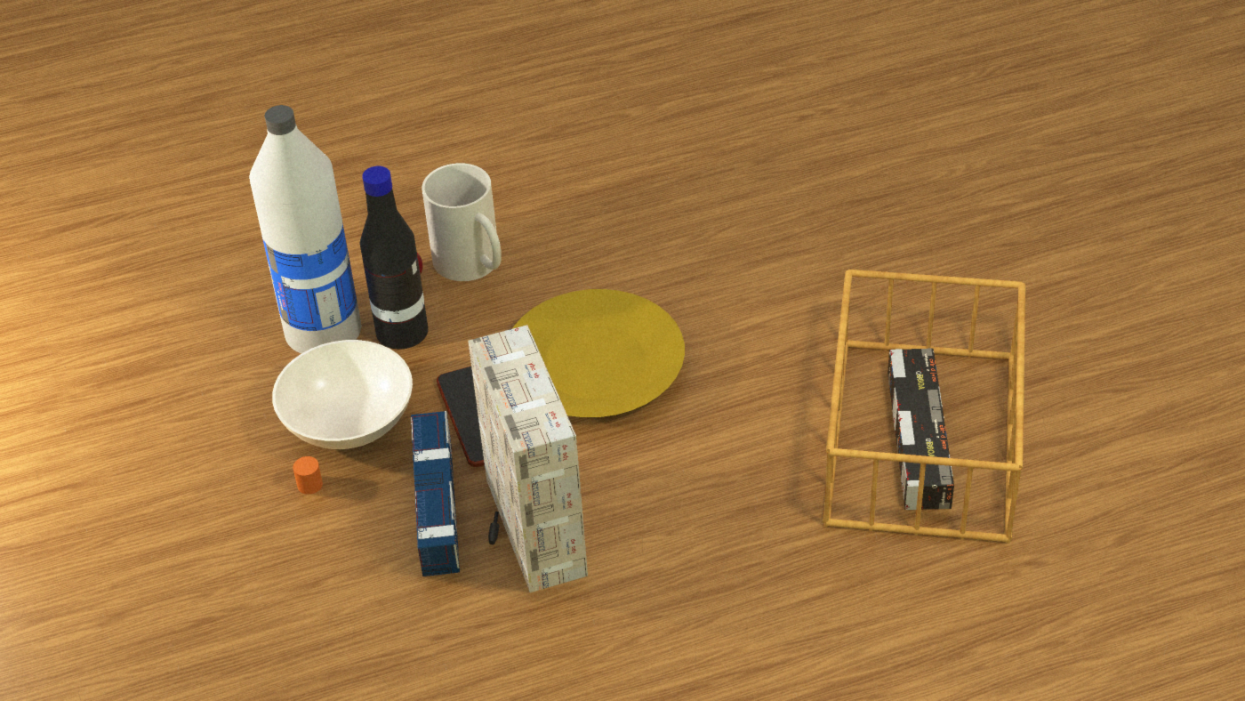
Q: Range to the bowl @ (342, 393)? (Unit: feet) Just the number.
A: 7.3
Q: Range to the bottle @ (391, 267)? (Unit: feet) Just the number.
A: 7.1
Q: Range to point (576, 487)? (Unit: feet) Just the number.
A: 6.3
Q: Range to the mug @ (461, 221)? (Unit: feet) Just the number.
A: 7.5
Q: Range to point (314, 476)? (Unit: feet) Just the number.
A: 6.9
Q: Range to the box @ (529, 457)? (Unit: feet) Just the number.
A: 6.1
